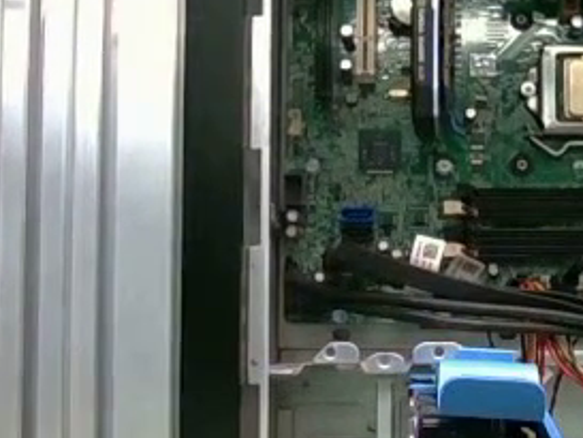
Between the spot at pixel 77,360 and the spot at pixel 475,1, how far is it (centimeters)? It's about 27.6 cm.
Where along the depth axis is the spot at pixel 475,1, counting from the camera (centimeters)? 43.6 cm or so.
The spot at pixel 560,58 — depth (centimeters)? Depth: 41.9 cm.
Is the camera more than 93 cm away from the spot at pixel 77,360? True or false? false
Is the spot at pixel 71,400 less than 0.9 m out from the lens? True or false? true
